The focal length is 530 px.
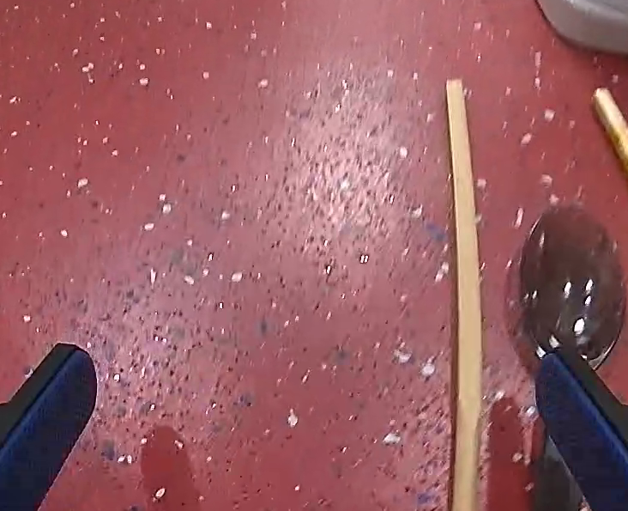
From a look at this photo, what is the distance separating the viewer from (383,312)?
0.546 ft

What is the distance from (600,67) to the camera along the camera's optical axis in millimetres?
214

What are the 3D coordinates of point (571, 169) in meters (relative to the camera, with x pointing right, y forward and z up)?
(0.100, 0.186, 0.031)

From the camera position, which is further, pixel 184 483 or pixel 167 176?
pixel 167 176

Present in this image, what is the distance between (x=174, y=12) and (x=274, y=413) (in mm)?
213

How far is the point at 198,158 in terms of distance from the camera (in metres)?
0.20

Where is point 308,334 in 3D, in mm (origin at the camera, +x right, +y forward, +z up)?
(-2, 164, -25)

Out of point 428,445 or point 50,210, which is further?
point 50,210

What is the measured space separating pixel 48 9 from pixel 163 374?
245mm

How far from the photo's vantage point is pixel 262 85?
0.724 ft

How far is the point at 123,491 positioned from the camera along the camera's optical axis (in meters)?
0.14

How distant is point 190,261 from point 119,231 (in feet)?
0.11

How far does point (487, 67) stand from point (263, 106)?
102mm

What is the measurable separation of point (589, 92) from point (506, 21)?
0.196 ft

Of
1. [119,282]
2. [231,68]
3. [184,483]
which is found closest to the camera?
[184,483]

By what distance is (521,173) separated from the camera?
187 mm

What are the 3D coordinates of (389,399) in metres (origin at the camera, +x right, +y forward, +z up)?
(0.022, 0.152, -0.043)

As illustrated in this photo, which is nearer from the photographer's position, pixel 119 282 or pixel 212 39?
pixel 119 282

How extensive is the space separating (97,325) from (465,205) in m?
0.13

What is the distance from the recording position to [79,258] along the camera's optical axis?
18.2cm

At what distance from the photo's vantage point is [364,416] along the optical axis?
0.15 metres

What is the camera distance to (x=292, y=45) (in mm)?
233

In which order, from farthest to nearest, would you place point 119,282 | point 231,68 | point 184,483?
1. point 231,68
2. point 119,282
3. point 184,483
